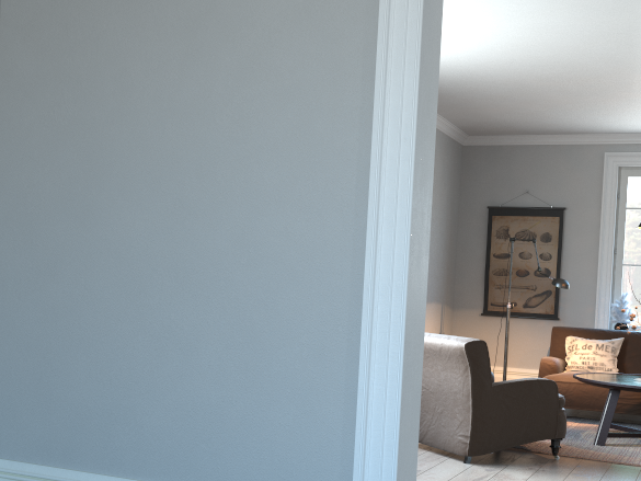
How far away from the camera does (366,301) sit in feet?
9.93

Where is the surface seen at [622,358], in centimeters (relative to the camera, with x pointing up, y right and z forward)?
(-109, 278, 904)

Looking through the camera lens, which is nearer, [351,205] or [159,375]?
[351,205]

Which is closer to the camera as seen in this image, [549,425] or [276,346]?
[276,346]

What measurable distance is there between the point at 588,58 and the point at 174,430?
4656 millimetres

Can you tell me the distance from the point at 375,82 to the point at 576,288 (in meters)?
7.28

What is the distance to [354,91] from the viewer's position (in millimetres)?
3133

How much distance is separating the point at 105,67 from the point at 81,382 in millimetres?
1139

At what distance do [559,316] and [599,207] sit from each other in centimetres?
115

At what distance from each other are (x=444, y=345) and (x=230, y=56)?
345cm

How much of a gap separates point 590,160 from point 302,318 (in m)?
7.38

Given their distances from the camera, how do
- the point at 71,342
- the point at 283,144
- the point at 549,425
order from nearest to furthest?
1. the point at 283,144
2. the point at 71,342
3. the point at 549,425

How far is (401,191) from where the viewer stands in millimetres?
3037

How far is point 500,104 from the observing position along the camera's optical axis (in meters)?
8.59

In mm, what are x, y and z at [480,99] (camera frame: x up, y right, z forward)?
(1192, 1350, 8395)

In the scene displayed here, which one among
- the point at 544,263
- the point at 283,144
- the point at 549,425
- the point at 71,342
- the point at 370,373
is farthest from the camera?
the point at 544,263

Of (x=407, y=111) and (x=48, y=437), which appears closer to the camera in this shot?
(x=407, y=111)

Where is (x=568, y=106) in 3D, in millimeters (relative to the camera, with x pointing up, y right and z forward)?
(1143, 2123, 8550)

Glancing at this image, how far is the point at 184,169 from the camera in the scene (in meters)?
3.35

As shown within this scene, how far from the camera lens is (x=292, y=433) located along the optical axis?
3.14m

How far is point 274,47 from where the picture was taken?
128 inches

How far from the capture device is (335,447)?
3.08 metres

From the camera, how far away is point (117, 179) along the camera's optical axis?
3.45m
